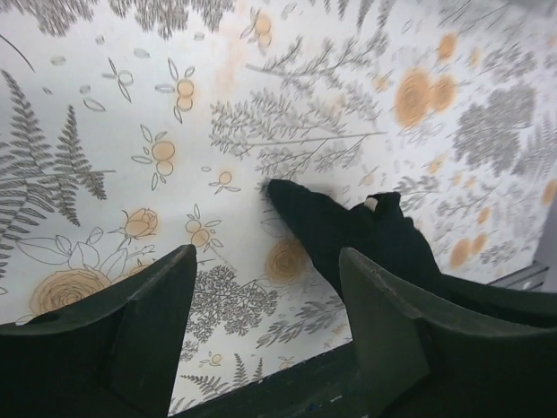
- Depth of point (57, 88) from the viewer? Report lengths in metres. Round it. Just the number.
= 0.16
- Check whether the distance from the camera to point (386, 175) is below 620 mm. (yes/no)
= yes
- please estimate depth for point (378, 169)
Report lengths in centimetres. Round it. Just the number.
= 30
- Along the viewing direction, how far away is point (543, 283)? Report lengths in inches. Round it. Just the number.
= 24
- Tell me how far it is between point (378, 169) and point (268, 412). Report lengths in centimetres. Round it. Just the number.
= 24
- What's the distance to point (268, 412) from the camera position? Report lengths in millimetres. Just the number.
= 318
